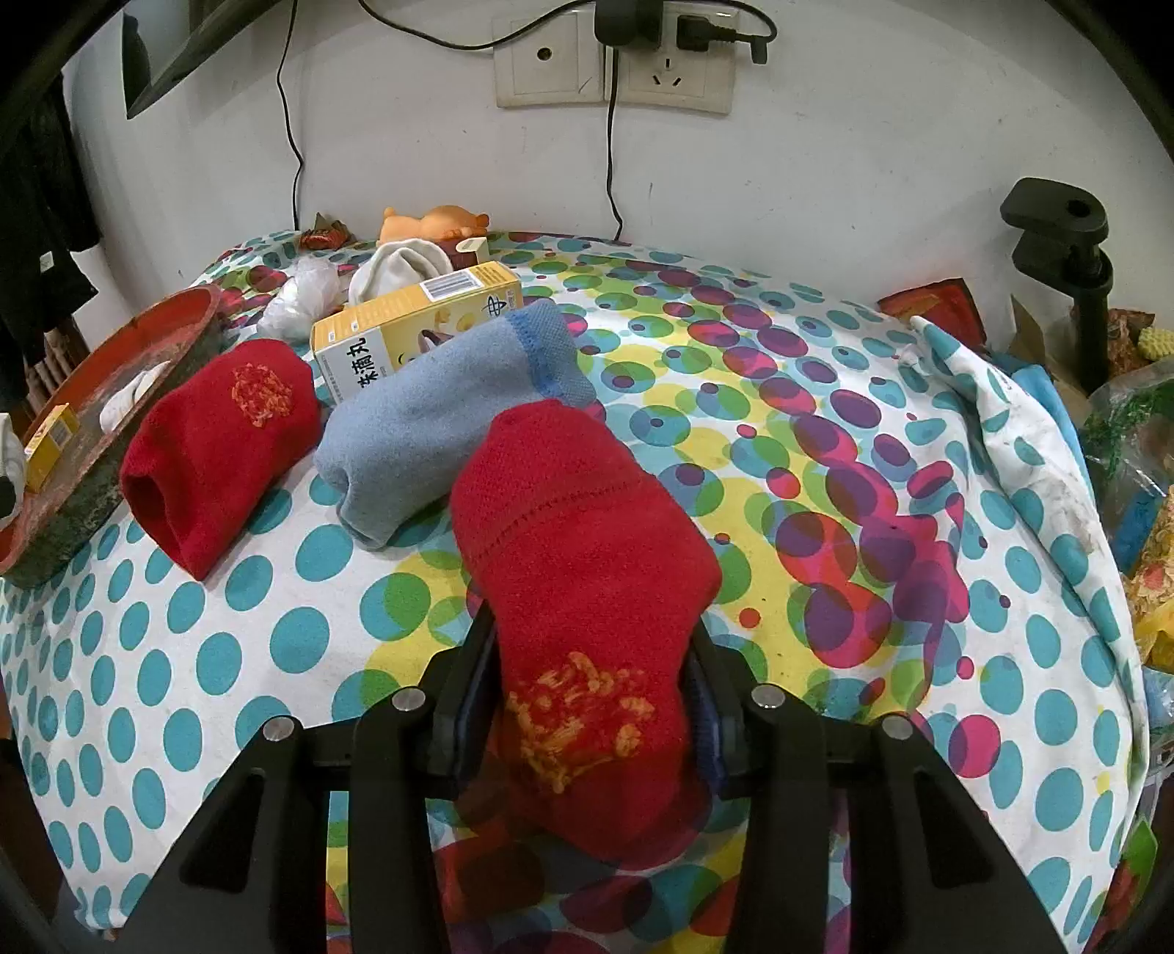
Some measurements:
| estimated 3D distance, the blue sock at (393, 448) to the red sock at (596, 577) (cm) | 7.1 |
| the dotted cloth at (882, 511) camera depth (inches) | 5.9 |
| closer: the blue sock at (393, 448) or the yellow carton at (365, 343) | blue sock |
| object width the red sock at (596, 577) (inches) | 1.8 |
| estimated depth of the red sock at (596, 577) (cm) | 9.2 |
